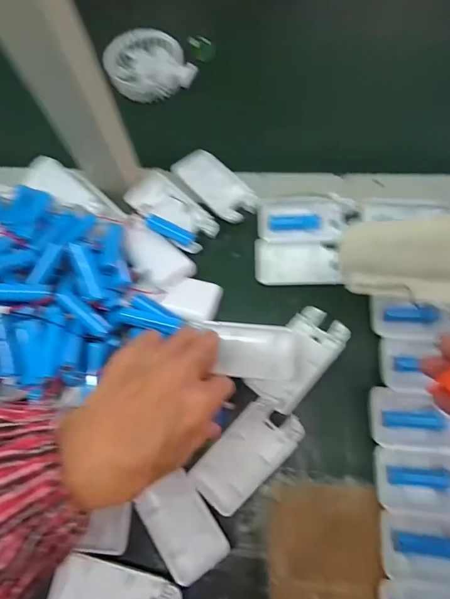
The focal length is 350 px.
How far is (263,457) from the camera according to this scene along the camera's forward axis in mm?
279

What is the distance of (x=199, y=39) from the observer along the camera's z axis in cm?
44.7

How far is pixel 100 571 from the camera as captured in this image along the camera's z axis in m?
0.27

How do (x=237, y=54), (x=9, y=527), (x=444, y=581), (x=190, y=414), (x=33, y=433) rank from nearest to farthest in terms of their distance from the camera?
(x=9, y=527) < (x=33, y=433) < (x=190, y=414) < (x=444, y=581) < (x=237, y=54)

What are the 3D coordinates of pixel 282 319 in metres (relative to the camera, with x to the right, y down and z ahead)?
(0.056, 0.019, 0.345)

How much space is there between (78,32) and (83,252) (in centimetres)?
15.5

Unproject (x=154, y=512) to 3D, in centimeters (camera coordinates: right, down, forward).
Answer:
(-5.7, 17.2, 28.3)

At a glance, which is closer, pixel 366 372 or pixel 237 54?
pixel 366 372

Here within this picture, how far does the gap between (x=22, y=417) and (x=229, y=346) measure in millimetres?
163

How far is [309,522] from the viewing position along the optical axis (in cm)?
28.1

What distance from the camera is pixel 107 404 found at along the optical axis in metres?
0.21

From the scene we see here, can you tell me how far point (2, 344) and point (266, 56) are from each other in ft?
1.54

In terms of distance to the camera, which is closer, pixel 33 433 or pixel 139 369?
pixel 33 433

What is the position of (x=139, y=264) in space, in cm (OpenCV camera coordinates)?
(-7.8, -3.2, 31.7)

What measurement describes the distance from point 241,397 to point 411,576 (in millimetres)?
176

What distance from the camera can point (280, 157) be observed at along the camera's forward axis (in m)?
0.52

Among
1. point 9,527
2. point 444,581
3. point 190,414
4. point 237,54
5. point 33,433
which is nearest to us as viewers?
point 9,527

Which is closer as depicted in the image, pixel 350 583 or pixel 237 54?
pixel 350 583

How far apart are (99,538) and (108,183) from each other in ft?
1.03

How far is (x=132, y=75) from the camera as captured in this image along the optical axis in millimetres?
435

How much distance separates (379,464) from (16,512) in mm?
251

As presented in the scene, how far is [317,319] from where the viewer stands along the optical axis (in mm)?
319

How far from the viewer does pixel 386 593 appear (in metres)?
0.25
